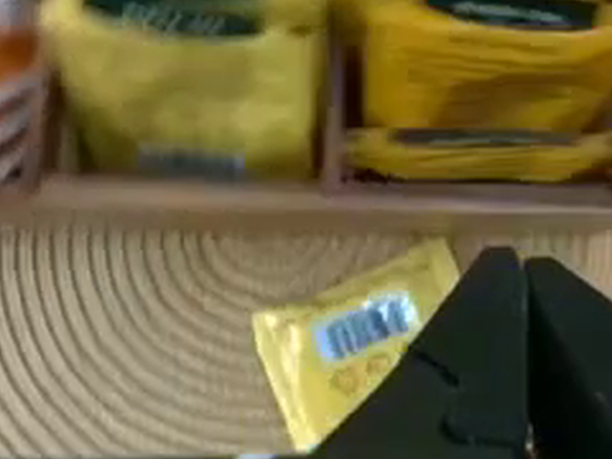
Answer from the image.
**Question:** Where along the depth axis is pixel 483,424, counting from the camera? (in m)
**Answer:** Approx. 0.063 m

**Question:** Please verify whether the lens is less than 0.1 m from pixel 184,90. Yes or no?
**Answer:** No

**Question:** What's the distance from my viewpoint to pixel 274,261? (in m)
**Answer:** Approx. 0.265 m

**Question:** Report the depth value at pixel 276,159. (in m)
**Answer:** Approx. 0.222 m

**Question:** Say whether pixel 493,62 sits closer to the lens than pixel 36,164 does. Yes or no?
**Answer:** Yes

